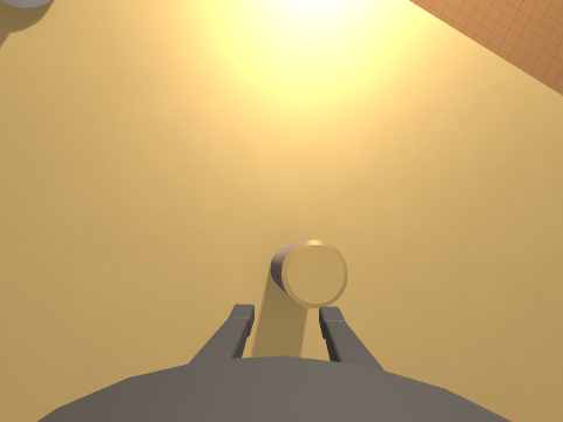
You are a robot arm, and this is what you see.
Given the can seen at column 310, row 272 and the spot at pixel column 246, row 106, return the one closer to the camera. can seen at column 310, row 272
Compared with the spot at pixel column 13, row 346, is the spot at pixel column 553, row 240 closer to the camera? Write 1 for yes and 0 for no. 0
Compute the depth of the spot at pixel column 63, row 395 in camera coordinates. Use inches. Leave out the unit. 13.1
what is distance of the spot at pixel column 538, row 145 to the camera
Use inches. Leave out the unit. 17.1
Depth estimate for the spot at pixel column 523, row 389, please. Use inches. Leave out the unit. 15.1
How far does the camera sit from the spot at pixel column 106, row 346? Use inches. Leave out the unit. 13.5
